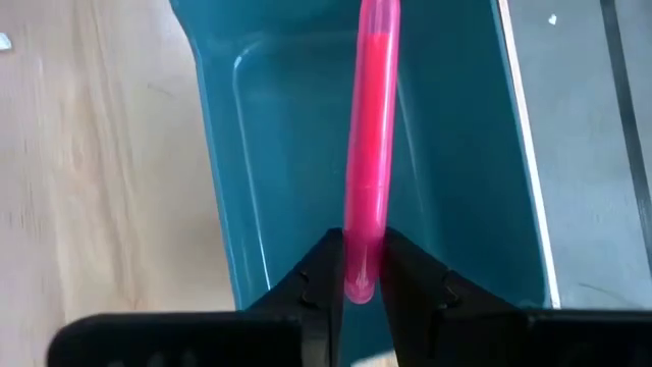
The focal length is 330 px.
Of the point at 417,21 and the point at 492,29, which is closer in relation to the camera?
the point at 492,29

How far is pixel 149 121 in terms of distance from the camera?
195 mm

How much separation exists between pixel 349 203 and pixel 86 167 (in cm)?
17.4

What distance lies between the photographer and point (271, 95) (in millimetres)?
209

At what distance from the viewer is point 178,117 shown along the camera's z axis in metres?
0.199

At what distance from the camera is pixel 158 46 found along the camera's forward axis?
19.9 cm

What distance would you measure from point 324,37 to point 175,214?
0.469 feet

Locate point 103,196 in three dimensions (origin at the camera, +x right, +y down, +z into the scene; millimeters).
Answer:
(-131, 7, 188)

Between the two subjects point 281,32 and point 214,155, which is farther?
point 281,32

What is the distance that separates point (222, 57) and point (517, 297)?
8.01 inches

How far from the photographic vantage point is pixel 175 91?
0.200m

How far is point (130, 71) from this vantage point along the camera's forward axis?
0.641 feet

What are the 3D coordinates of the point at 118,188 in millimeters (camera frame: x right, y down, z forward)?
(-124, 2, 190)

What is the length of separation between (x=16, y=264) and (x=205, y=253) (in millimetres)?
97

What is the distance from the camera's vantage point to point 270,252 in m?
0.203

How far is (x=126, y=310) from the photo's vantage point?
0.186m

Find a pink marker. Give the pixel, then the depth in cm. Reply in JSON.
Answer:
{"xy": [369, 153], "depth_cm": 8.7}
